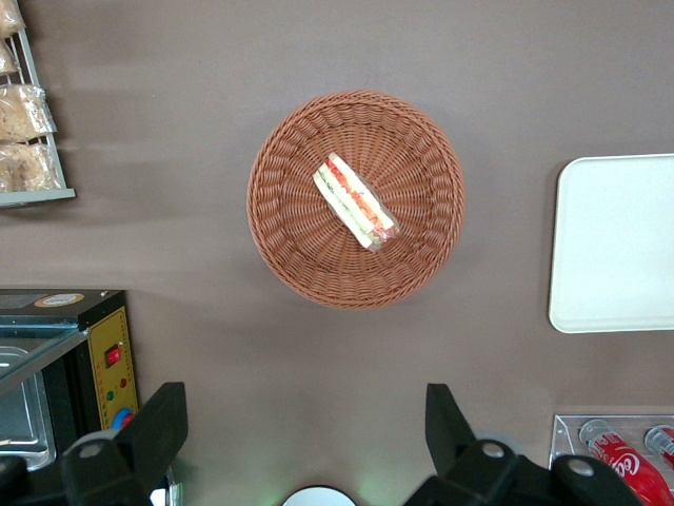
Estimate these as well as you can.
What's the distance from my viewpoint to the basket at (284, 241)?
Approx. 60.0 cm

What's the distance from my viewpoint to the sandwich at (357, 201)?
Approx. 50.4 cm

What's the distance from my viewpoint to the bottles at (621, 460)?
Approx. 59.7 cm

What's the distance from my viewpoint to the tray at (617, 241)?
Approx. 60.4 cm

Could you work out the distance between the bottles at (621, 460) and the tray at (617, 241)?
Approx. 32.0 cm

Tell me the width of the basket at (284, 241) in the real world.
Approx. 29.4 cm

